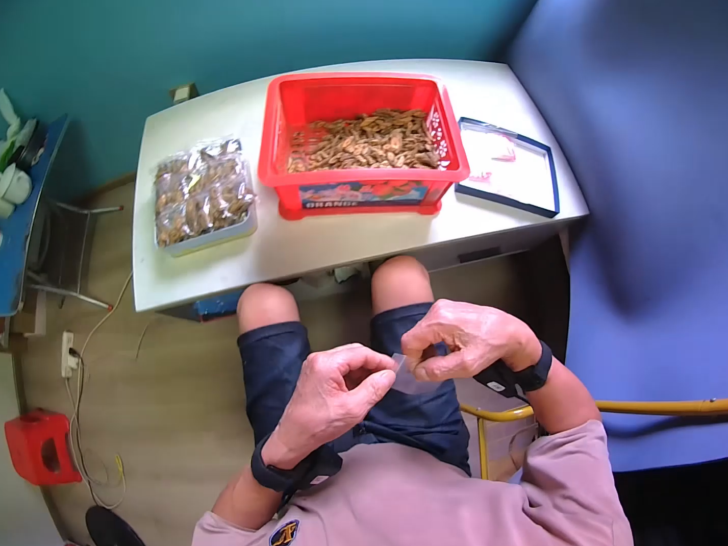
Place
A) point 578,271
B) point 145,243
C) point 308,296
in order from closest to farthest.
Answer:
1. point 145,243
2. point 578,271
3. point 308,296

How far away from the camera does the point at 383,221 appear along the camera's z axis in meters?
0.51

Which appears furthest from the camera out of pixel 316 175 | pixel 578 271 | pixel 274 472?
pixel 578 271

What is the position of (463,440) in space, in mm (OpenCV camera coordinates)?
(168, 279, 453)

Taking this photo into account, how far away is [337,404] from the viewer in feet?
0.82

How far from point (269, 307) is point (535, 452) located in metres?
0.42

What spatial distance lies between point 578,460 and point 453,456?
224 mm

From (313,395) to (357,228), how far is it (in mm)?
308

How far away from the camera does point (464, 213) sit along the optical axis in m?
0.53

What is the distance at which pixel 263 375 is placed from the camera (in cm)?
43.6

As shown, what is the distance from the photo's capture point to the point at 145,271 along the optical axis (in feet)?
1.53

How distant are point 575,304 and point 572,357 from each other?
11.9 cm

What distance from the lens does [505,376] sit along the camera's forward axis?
32.5 cm

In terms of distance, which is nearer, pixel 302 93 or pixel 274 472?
pixel 274 472

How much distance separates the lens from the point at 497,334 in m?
0.27

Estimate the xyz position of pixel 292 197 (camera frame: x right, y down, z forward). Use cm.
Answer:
(-11.4, -12.2, 48.3)

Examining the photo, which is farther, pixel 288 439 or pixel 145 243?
pixel 145 243

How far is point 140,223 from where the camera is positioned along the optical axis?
1.597 ft

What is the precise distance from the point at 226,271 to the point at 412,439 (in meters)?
0.41

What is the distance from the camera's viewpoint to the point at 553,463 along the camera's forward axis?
0.816ft

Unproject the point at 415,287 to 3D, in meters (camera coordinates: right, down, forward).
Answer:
(0.078, 0.022, 0.472)

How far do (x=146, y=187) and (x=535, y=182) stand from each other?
783 millimetres
